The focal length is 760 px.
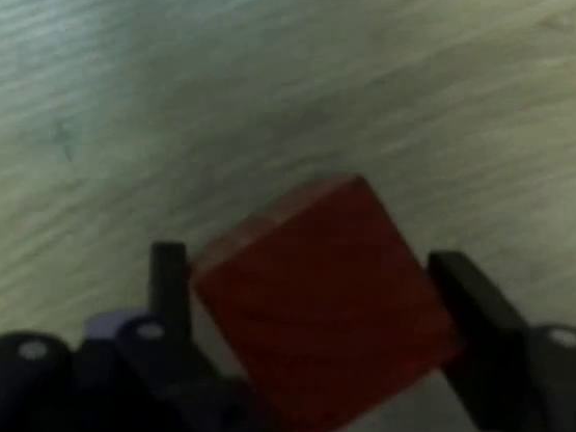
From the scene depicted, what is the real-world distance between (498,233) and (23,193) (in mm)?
133

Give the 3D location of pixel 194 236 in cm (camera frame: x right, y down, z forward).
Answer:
(-2.6, 0.6, 21.0)

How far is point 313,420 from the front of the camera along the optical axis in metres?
0.15

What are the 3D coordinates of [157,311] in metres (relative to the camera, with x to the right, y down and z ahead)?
(-0.024, 0.017, 0.136)

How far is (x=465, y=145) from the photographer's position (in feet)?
0.73

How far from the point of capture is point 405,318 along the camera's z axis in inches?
6.20

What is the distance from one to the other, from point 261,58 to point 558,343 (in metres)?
0.11

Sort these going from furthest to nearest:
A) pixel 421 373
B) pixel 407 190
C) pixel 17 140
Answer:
pixel 407 190
pixel 17 140
pixel 421 373

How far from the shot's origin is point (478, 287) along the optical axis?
155 mm

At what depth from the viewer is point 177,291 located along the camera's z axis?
0.476 feet

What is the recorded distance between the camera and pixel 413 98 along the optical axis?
0.22 meters

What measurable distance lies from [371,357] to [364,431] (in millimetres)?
79

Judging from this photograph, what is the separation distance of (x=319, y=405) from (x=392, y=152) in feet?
0.29

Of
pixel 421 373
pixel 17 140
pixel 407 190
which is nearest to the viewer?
pixel 421 373

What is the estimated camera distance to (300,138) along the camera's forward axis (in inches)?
8.36

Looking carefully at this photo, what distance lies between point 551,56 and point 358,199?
9.4cm

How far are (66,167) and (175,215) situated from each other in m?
0.03

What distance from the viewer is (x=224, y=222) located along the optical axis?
211mm

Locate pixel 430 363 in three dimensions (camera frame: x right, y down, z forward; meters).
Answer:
(0.027, 0.029, 0.156)

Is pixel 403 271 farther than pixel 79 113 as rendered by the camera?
No

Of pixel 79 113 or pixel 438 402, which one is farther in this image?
pixel 438 402

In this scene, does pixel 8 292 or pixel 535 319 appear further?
pixel 535 319

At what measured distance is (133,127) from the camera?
204 millimetres
